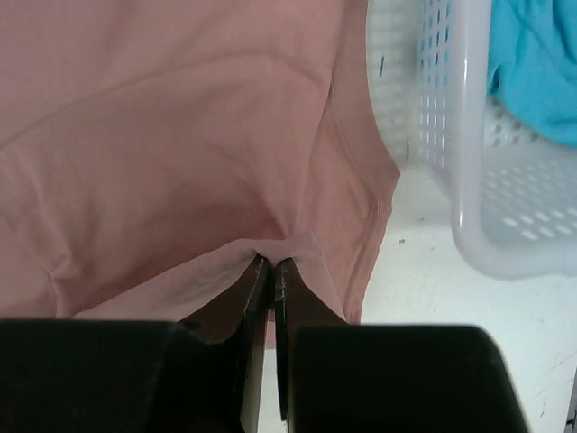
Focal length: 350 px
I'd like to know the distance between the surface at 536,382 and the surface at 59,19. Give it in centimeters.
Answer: 49.0 cm.
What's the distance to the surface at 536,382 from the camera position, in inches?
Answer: 13.8 in.
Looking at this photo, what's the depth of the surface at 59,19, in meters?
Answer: 0.189 m.
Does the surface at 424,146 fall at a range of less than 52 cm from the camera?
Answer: Yep.
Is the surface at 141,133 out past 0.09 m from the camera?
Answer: Yep.
